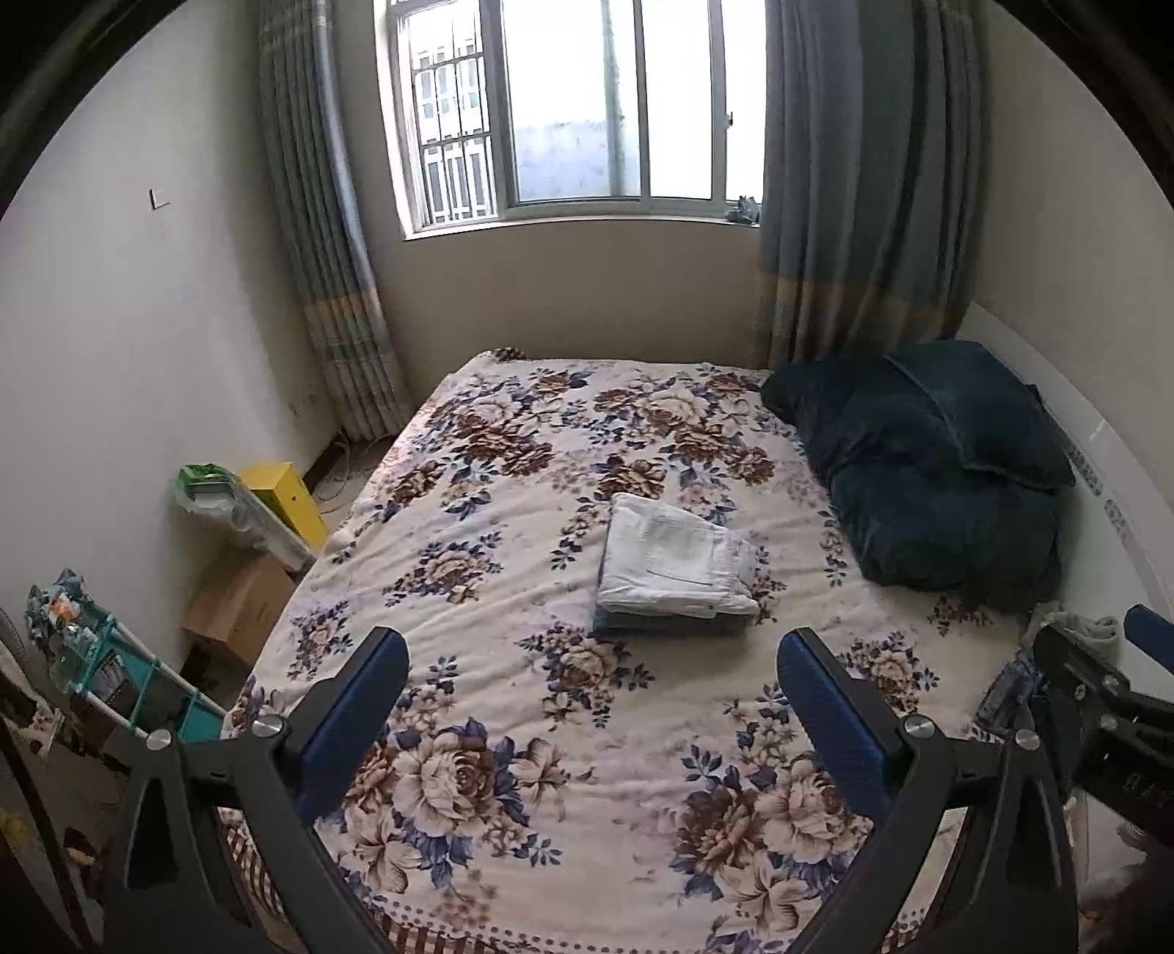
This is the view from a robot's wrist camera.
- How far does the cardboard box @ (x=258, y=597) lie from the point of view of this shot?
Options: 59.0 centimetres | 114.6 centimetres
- 114.6 centimetres
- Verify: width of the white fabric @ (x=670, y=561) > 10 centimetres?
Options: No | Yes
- Yes
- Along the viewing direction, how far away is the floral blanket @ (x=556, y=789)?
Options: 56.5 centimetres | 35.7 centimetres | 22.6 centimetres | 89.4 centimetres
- 56.5 centimetres
